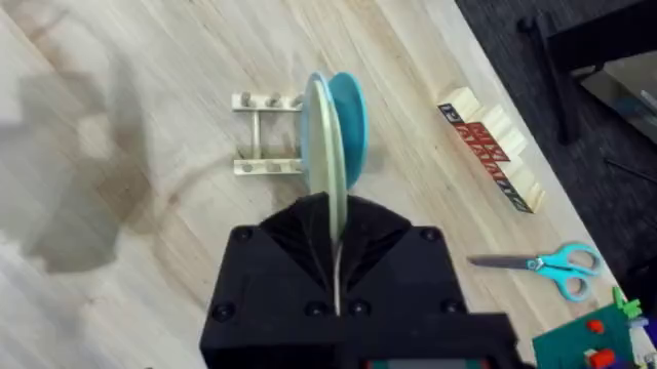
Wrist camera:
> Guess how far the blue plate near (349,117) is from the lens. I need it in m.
I'd say 0.339 m.
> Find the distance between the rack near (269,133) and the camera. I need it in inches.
Roughly 16.2 in.
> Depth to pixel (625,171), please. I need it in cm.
164.6 cm, roughly.
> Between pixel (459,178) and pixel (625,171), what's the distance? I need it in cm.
Estimated: 162.7 cm.
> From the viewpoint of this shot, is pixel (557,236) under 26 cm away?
No
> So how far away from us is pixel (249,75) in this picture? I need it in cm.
Close to 40.4 cm.
